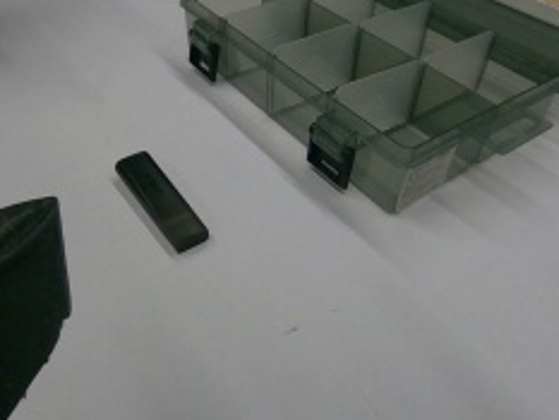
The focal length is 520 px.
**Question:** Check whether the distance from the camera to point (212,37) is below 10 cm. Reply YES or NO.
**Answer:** NO

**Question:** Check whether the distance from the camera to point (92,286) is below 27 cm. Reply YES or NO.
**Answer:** YES

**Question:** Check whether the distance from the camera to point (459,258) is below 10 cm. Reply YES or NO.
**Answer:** NO

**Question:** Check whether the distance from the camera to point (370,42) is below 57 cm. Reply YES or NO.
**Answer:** YES

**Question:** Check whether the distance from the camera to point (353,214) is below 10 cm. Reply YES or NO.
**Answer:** NO

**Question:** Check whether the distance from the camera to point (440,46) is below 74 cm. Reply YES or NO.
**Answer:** YES

